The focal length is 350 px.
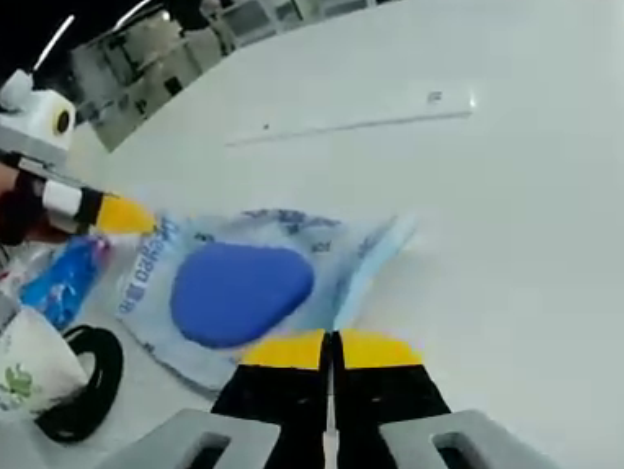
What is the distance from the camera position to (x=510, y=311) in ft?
0.458

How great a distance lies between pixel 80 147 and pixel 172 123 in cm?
153.3

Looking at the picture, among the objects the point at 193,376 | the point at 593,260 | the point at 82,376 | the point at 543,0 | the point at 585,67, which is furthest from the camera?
the point at 543,0

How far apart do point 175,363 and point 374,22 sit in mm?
675

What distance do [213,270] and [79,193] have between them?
5.03 inches

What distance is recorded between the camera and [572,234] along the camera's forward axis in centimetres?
14.5

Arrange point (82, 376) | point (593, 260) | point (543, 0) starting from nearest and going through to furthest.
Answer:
point (593, 260)
point (82, 376)
point (543, 0)

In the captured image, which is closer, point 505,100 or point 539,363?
point 539,363

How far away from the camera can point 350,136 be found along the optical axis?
305mm

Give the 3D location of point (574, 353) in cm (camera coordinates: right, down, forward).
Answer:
(10.9, 5.7, 11.0)

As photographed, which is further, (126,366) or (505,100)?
(505,100)

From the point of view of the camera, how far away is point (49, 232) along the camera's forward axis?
0.244 metres

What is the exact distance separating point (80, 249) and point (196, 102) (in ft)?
1.448

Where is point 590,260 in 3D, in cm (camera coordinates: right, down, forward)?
(13.7, 2.0, 13.1)

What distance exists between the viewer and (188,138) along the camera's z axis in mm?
499

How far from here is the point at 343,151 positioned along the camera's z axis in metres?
0.291

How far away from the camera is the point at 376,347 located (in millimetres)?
95

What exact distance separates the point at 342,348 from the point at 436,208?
0.440ft

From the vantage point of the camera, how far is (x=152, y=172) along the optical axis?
45.5 centimetres

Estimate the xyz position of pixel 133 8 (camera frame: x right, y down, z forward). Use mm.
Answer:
(-2854, -3337, 3988)

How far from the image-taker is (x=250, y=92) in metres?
0.536

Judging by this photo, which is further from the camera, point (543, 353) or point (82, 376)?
point (82, 376)

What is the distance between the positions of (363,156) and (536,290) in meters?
0.176
